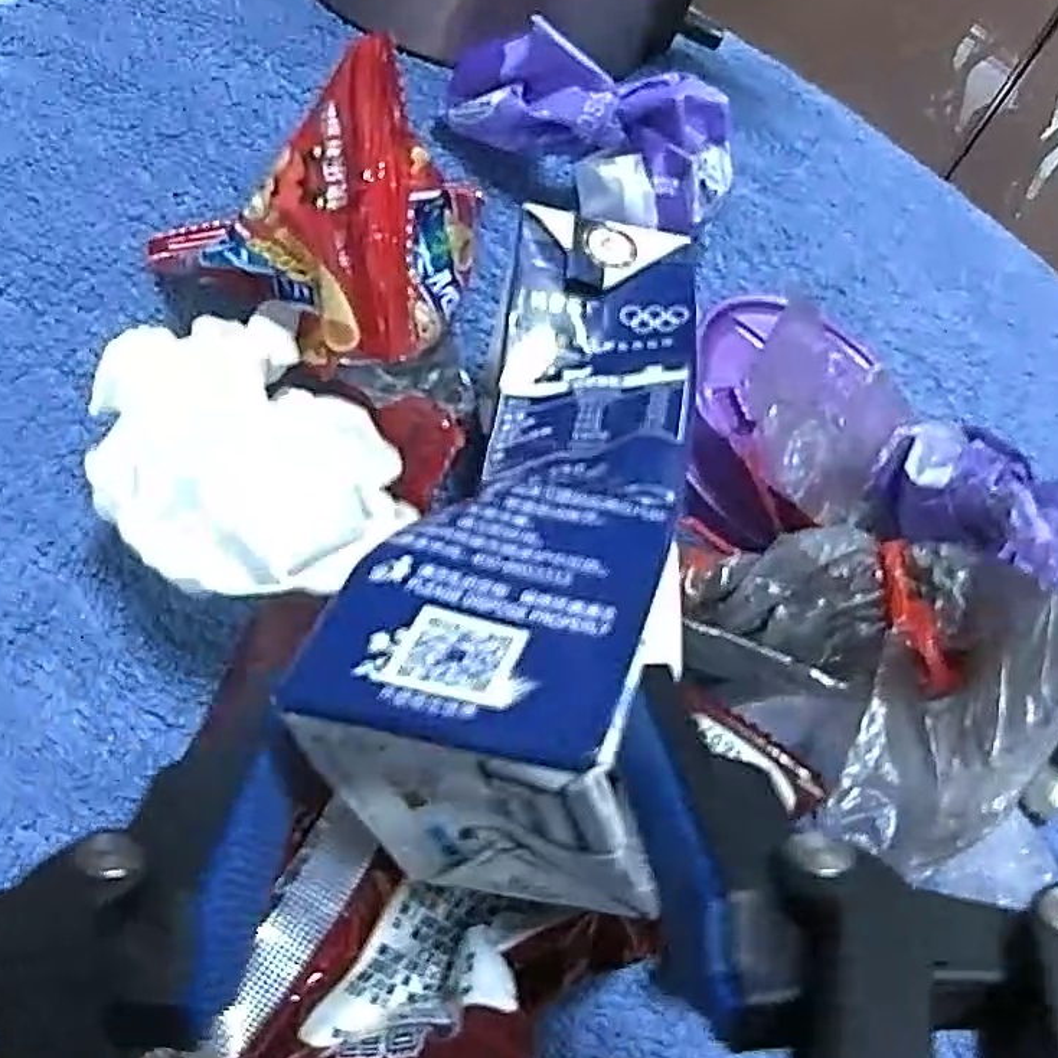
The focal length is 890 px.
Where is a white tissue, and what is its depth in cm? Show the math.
Pixel: (232, 487)
Edges: (123, 540), (317, 395)
Size in the image = sqrt((317 - 123)**2 + (540 - 395)**2) = 242 px
True size ~ 4.3 cm
Depth = focal length * true size / size in the image = 890 * 4.3 / 242 = 15.8 cm
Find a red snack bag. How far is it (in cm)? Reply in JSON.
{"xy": [352, 234], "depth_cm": 16.1}
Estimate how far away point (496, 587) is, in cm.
10.7
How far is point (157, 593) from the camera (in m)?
0.16
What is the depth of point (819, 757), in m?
0.13
